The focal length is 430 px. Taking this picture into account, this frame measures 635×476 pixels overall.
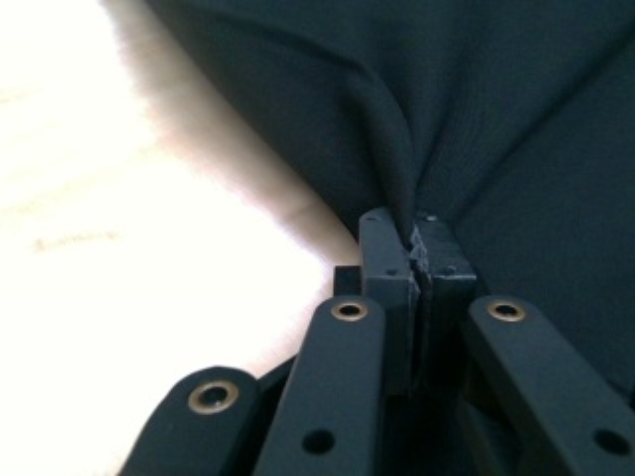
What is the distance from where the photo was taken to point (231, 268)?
11.2 cm

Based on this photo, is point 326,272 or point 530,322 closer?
point 530,322

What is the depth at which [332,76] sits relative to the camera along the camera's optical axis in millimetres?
118

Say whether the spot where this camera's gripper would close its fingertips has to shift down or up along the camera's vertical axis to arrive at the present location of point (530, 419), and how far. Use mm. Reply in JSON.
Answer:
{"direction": "down", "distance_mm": 20}

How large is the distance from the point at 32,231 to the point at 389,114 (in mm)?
92

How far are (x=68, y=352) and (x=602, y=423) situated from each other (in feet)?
0.335

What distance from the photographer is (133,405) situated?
0.098 m

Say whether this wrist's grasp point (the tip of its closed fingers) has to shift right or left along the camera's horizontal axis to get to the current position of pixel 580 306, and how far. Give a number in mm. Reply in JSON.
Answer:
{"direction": "right", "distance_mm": 54}

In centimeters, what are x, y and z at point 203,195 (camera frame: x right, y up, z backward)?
(-3.0, 1.1, -11.8)

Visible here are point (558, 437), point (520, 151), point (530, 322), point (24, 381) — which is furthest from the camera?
point (520, 151)

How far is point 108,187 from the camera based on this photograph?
4.50 inches

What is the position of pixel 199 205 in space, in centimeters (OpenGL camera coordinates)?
(-3.1, 0.9, -11.7)

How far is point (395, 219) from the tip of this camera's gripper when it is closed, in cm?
1.2

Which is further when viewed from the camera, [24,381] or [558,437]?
[24,381]

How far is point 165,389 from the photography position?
10.0cm

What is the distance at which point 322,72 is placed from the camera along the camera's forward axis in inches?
4.64

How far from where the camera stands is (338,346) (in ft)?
0.212

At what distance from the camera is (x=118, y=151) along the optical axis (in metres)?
0.118

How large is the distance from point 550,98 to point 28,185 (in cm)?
16.1

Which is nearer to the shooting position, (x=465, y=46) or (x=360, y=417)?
(x=360, y=417)

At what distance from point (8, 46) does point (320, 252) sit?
0.101m

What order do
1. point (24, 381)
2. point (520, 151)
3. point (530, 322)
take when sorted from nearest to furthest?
point (530, 322) < point (24, 381) < point (520, 151)

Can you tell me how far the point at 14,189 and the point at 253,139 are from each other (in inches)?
2.27

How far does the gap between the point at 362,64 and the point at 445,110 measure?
3.0cm

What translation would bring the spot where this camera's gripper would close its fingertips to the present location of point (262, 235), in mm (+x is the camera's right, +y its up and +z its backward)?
(-35, 3, -7)

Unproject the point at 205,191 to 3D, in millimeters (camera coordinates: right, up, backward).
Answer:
(-30, 13, -119)

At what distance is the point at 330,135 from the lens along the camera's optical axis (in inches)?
4.45
